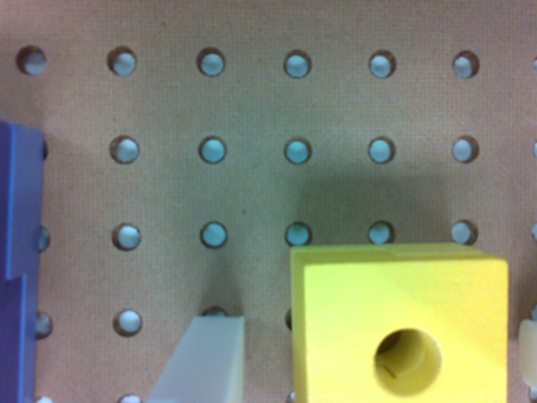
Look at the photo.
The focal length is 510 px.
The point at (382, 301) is 3.0cm above the table.
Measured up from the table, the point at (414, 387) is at 2.7cm.
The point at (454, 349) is 3.0cm above the table.
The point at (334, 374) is 3.0cm above the table.
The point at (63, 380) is 0.0cm above the table.
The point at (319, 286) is 3.0cm above the table.
